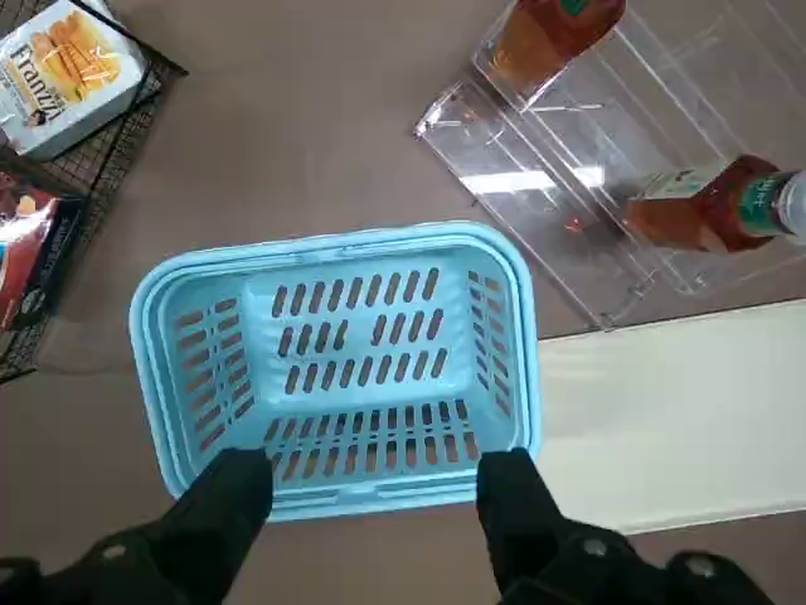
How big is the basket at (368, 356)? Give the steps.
Actual span ≈ 31.9 cm
Edges: (144, 398), (536, 352)
Apparent span = √((536 − 144)² + (398 − 352)²) = 395 px
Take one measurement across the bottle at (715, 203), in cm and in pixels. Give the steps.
Actual span ≈ 6.4 cm
Edges: (715, 164), (715, 251)
Apparent span = 251 − 164 = 87 px
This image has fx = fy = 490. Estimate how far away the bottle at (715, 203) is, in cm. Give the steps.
Depth = focal length × actual span ÷ apparent span = 490 × 6.4 ÷ 87 = 36.0 cm
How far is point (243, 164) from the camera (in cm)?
53.7
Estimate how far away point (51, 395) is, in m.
0.584
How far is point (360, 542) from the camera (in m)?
0.616
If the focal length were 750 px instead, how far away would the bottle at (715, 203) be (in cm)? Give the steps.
Depth = focal length × actual span ÷ apparent span = 750 × 6.4 ÷ 87 = 55.2 cm
